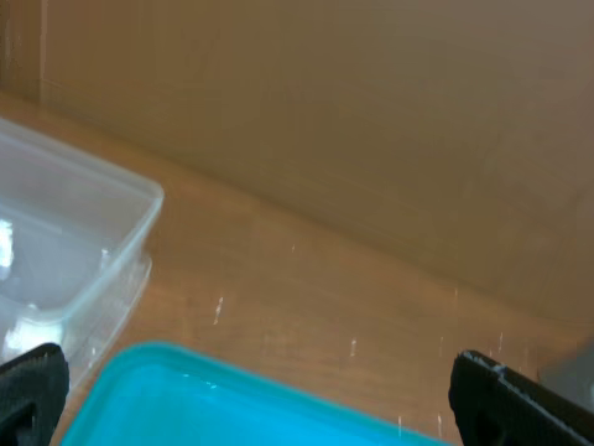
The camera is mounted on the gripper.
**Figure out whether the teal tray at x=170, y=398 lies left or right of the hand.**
Left

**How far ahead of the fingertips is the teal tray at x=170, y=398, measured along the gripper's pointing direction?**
16.8 cm

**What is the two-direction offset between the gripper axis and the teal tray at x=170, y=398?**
Left by 7.7 cm and down by 20.9 cm

